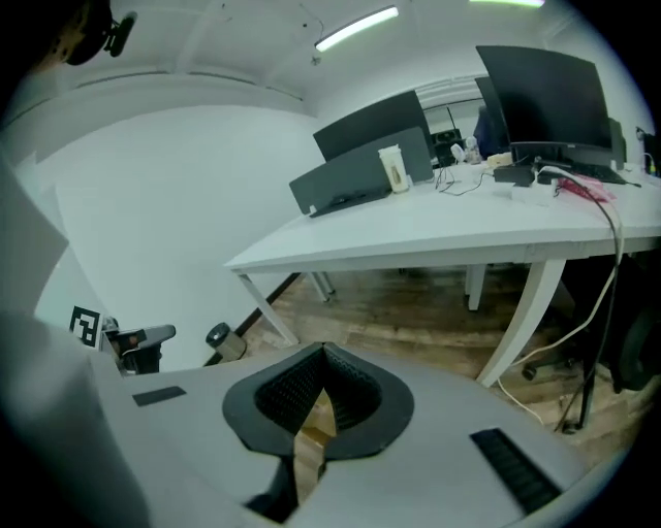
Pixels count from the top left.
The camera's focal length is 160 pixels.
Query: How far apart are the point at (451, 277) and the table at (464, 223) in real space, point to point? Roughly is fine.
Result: ~109 cm.
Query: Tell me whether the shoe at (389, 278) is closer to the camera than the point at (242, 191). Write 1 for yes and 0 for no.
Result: Not in this picture.
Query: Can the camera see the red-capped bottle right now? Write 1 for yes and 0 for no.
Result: 0
